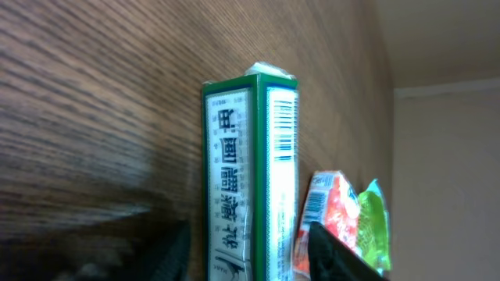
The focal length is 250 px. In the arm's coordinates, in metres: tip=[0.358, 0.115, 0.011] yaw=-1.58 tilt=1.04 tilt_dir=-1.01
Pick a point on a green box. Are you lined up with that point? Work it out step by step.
Green box: pixel (248, 102)
Going straight down, the gripper lands at: (247, 232)
Gap right in the image: about -0.011 m
Gap up in the image: about 0.046 m
Image right, in the arm's axes = (cos(yaw), sin(yaw)) = (cos(-1.58), sin(-1.58)) = (-0.009, -1.000)
Image up, in the arm's axes = (-sin(yaw), cos(yaw)) = (1.000, -0.009)
Move = gap right * image right + gap up * image up = -0.011 * (-0.009, -1.000) + 0.046 * (1.000, -0.009) = (0.046, 0.011) m
New position = tip + move = (0.358, 0.115) + (0.046, 0.011) = (0.404, 0.126) m
Length of the move = sqrt(0.046^2 + 0.011^2) = 0.047 m
Lined up (within 0.02 m)? 0.047 >= 0.02, so no
